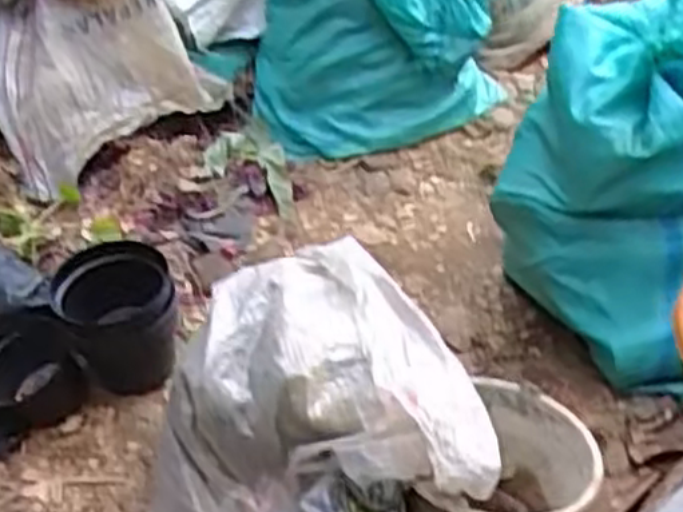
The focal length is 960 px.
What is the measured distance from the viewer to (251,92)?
207.5 centimetres

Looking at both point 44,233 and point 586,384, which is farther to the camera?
point 44,233

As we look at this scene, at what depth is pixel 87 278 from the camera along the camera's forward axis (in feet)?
4.770

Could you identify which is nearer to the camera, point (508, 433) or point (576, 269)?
point (508, 433)

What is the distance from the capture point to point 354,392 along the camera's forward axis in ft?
3.678

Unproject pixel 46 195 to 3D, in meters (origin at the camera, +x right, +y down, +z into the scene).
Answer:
(-0.559, -0.114, 1.813)

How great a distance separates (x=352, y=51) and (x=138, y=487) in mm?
923

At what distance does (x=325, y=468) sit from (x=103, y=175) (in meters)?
0.955

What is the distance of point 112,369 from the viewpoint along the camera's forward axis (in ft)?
4.740

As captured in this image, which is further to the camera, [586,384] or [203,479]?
[586,384]

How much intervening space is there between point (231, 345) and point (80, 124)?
83.8 cm

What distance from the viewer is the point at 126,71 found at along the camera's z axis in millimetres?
1946

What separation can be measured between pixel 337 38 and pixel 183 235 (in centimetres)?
48.4

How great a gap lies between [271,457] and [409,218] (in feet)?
2.335

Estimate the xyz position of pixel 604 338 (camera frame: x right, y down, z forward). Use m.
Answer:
(0.378, 0.119, 1.391)

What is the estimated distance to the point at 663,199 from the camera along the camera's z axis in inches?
51.91

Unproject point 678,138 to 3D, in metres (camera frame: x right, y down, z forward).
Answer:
(0.431, -0.151, 1.242)

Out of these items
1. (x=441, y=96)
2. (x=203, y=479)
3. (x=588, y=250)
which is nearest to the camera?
(x=203, y=479)

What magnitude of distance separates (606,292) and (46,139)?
1.056 meters

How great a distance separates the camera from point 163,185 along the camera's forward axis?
1.843 m

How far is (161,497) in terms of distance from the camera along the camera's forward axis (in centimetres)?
127.1

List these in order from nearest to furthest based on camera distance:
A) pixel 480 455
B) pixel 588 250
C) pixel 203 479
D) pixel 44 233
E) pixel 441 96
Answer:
pixel 480 455
pixel 203 479
pixel 588 250
pixel 44 233
pixel 441 96

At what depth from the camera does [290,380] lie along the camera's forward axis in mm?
1148
